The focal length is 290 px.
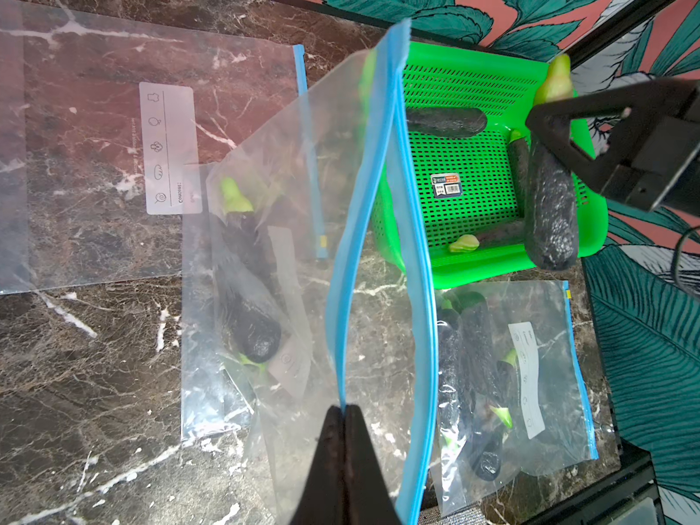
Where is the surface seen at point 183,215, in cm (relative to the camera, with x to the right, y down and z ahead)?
(-18.1, -4.8, 31.4)

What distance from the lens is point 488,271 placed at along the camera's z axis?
0.360 meters

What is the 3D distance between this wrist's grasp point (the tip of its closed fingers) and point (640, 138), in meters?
0.220

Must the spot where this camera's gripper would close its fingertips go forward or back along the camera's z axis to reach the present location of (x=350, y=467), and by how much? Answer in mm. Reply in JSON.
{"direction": "back", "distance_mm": 26}

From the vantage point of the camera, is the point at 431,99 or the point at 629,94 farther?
the point at 431,99

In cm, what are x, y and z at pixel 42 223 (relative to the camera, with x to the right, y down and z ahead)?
(-28.8, -3.4, 26.8)

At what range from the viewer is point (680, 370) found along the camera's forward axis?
1.691ft

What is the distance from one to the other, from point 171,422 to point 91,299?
135 mm

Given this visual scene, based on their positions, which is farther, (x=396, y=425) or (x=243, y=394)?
(x=396, y=425)

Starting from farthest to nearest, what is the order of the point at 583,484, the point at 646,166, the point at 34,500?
1. the point at 583,484
2. the point at 34,500
3. the point at 646,166

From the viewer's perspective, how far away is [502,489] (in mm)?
433

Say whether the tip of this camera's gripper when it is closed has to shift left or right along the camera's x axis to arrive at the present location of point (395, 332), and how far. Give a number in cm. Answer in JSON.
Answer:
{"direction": "right", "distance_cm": 6.2}

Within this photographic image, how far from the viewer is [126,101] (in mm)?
306

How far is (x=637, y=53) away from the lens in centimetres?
54.0

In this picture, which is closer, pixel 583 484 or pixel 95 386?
pixel 95 386

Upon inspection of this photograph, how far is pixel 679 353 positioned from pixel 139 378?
799 mm

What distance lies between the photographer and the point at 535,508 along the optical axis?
452mm

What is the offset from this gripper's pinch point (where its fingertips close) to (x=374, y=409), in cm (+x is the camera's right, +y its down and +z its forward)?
(3.1, 12.3, 27.5)

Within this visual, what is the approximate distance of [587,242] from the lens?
0.434 metres

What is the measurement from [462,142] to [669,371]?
1.708ft

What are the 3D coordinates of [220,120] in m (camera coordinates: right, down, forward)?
(-0.153, -0.158, 0.341)

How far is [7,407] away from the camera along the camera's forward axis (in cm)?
24.6

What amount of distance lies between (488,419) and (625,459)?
1.266 ft

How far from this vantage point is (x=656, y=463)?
55.7 cm

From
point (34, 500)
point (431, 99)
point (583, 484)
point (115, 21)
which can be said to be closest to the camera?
point (34, 500)

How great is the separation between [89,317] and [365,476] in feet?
1.064

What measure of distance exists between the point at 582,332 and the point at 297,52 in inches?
25.20
